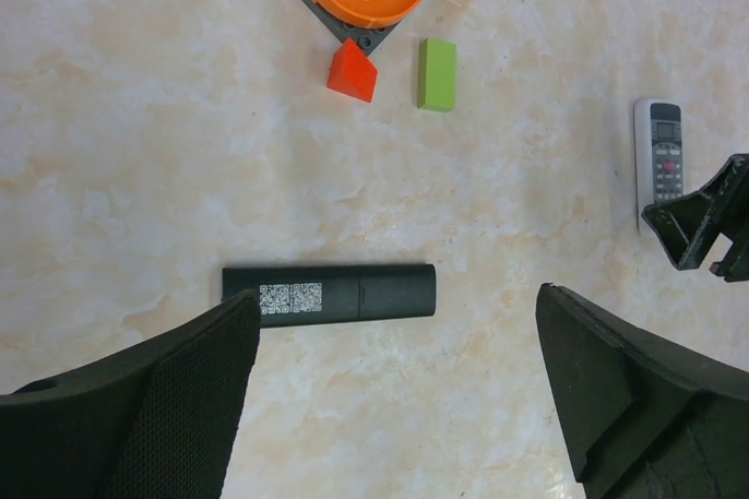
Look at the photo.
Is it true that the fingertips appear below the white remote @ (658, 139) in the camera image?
yes
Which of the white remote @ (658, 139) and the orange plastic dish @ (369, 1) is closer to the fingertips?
orange plastic dish
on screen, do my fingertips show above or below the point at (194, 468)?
above
